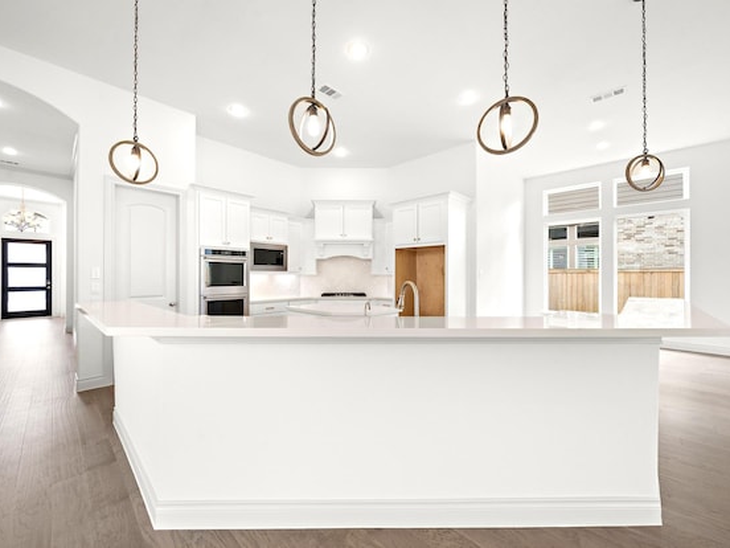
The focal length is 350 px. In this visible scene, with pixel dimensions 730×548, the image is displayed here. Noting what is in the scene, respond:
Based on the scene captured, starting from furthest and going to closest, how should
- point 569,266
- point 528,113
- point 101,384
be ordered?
1. point 569,266
2. point 528,113
3. point 101,384

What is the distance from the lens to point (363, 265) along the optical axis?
21.4 ft

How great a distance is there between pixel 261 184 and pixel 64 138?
2.69 meters

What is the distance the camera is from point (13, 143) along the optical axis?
497 centimetres

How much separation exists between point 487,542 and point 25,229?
11.8m

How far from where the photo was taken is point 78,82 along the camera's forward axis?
11.5 feet

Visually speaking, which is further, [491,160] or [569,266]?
[569,266]

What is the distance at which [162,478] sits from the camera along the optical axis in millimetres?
1698

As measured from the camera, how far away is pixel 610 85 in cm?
392

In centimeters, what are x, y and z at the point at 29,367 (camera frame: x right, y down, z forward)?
(-436, 121, 439)

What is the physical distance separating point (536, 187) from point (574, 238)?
1.25m

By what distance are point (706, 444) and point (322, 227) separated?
5.17 meters

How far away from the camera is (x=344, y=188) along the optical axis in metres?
6.53

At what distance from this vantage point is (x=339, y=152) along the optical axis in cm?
588

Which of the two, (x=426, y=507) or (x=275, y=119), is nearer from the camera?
(x=426, y=507)

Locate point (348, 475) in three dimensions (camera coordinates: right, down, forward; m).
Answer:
(-0.08, 0.99, 1.71)

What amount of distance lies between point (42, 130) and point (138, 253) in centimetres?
230

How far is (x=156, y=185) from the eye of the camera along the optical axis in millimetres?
3970

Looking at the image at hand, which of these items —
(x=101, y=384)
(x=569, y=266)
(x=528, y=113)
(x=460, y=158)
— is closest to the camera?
(x=101, y=384)

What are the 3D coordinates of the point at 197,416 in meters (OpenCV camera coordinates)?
(-0.82, 0.70, 1.69)

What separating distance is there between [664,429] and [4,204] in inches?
517

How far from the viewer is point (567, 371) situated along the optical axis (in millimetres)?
1745

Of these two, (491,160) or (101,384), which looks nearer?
(101,384)
